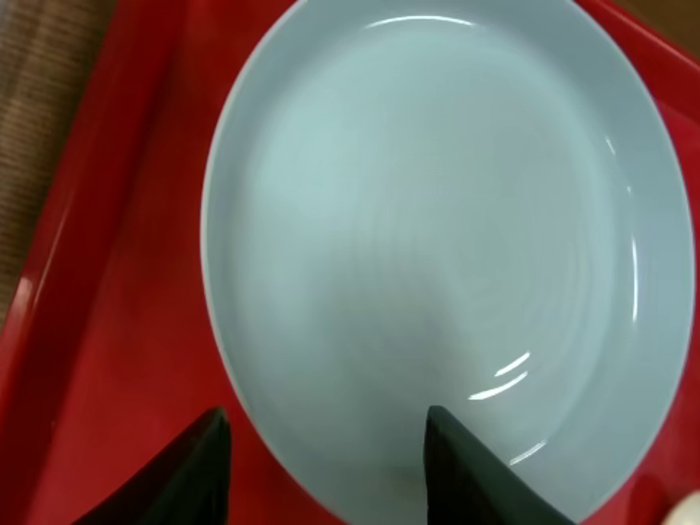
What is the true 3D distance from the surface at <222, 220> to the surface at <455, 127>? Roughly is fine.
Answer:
Roughly 9 centimetres in a straight line.
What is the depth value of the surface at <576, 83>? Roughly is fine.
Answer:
It's about 19 centimetres away.
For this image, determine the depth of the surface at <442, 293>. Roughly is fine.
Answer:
Roughly 16 centimetres from the viewpoint.
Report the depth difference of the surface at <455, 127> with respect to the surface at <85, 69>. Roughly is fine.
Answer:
Roughly 4 centimetres farther from the camera.
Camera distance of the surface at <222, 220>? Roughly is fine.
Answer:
The camera is 13 centimetres from the surface at <222, 220>.
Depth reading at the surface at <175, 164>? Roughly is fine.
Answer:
I'd say 13 centimetres.
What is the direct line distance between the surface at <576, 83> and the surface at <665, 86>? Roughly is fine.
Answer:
My estimate is 6 centimetres.
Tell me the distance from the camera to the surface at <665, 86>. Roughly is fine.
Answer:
It's about 21 centimetres away.
